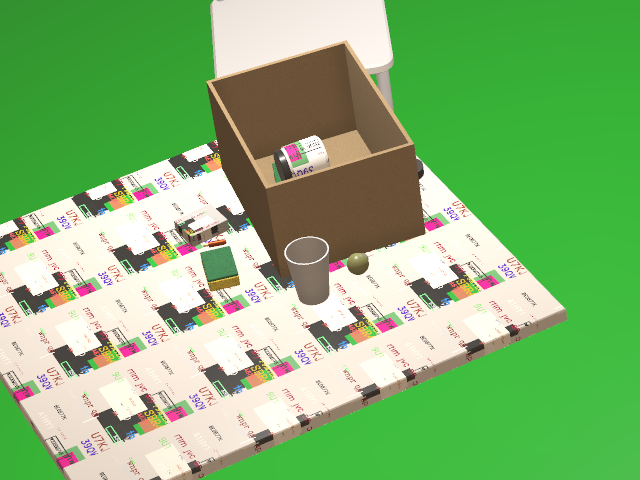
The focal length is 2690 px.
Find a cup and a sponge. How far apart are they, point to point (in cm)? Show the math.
Cup: at (309, 269), depth: about 507.7 cm
Sponge: at (220, 268), depth: about 522.1 cm
Offset across the image: about 17.3 cm
Depth offset = 522.1 - 507.7 = 14.4 cm
Distance = sqrt(offset across the image^2 + depth offset^2) = sqrt(17.3^2 + 14.4^2) = 22.5 cm
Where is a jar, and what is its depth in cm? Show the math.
Position in the image: (301, 158)
Edges: (276, 166), (324, 150)
Span in pixels = sqrt((324 - 276)^2 + (166 - 150)^2) = 51 px
Physical span: about 10.2 cm
Distance from the camera = focal length * physical span / span in pixels = 2690 * 10.2 / 51 = 538.0 cm
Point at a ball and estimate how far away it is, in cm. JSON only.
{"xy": [357, 263], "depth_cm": 517.2}
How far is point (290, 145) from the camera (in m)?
5.36
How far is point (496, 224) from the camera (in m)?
6.75
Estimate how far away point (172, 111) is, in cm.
731.6
